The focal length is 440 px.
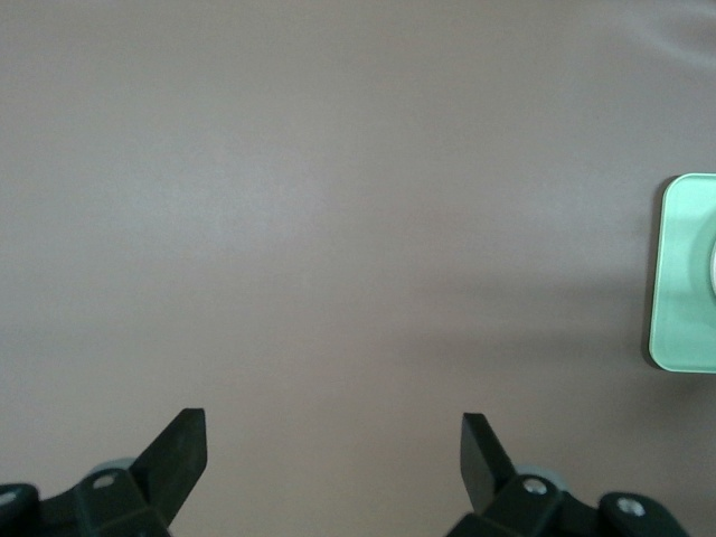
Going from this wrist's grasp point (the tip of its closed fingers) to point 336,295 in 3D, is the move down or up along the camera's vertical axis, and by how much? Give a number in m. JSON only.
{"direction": "up", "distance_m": 0.032}

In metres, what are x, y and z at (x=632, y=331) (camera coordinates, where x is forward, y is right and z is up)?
(0.589, 0.371, -0.080)

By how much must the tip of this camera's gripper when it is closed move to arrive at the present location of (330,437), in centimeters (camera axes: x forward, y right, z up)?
(43.6, -3.3, -16.6)

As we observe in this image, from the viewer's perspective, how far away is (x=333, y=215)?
0.580 meters

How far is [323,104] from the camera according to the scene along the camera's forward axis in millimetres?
570

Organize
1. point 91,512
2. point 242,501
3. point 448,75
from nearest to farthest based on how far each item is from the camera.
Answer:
point 91,512 → point 448,75 → point 242,501

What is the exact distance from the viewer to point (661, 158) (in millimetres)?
573

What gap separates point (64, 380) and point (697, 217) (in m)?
0.892

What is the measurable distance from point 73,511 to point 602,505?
4.83 inches

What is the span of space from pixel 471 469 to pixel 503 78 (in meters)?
0.557

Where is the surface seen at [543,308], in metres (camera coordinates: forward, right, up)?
(0.587, 0.247, -0.047)

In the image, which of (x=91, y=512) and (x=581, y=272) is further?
(x=581, y=272)

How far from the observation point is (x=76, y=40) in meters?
0.565

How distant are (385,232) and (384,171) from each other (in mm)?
80

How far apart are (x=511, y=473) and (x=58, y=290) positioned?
657mm

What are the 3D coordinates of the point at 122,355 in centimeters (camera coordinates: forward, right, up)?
(59.5, -33.0, -11.3)

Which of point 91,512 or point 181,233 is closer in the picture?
point 91,512

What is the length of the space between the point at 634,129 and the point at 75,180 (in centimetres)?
75.1

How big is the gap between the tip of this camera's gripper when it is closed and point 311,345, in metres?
0.433

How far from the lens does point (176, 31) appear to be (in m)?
0.564

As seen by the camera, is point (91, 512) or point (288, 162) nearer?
point (91, 512)

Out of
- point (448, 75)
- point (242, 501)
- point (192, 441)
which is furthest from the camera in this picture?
point (242, 501)

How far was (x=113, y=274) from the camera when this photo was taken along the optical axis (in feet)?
1.925

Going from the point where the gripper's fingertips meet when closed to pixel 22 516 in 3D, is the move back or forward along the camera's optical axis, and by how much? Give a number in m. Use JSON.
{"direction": "back", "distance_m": 0.068}

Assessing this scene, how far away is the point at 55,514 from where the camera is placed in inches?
4.03

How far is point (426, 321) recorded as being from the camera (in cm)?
58.9

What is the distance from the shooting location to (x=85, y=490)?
0.340ft
